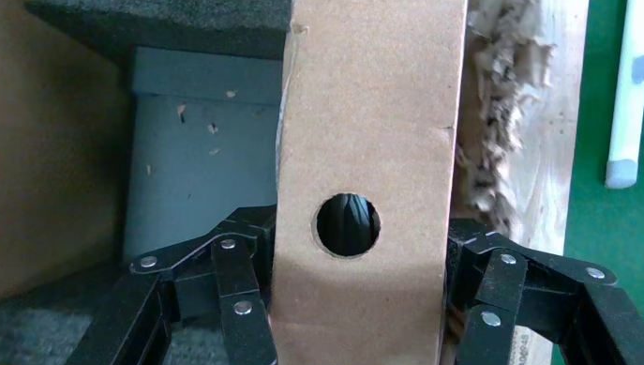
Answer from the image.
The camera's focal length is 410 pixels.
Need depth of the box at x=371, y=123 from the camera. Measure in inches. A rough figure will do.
Approximately 5 inches.
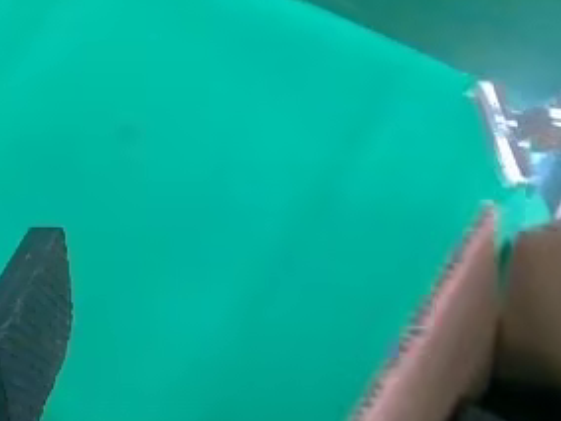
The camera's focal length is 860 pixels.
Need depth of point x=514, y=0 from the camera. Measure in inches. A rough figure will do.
Approximately 24 inches.
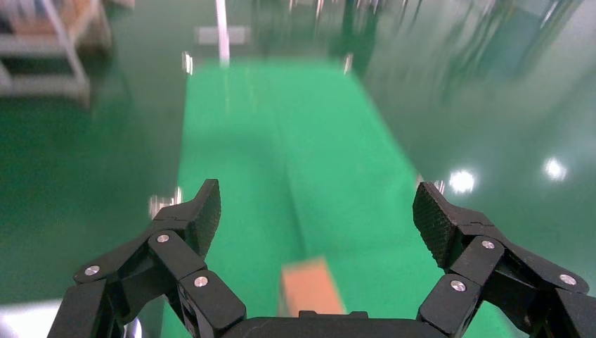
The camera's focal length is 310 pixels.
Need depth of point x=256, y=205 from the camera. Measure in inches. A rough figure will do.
Approximately 29 inches.
